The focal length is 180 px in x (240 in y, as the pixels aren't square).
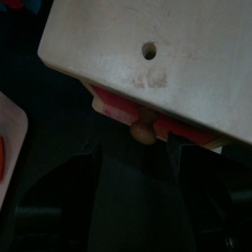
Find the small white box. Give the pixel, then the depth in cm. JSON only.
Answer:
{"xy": [179, 42], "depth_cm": 10.2}

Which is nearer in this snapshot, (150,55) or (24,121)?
(150,55)

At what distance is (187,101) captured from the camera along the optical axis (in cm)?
9.8

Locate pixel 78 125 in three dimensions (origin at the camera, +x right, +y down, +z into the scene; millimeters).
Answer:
(-59, -1, 218)

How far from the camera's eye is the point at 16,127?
0.233m

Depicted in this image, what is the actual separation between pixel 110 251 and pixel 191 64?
163mm

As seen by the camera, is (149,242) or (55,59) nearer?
(55,59)

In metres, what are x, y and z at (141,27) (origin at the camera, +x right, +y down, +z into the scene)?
(0.009, -0.045, 0.106)

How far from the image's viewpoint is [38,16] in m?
0.259

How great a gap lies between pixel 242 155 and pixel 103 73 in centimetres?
15.3

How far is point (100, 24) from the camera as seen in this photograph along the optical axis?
0.361ft

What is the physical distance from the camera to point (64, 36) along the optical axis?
0.369 ft

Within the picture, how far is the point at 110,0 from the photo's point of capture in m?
0.111

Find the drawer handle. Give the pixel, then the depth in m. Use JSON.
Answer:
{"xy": [148, 129], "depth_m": 0.154}

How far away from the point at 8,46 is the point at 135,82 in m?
0.251

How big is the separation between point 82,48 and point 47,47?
24 millimetres

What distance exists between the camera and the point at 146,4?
0.352 ft

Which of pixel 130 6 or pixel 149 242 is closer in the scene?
pixel 130 6

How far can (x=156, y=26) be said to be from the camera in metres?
0.105
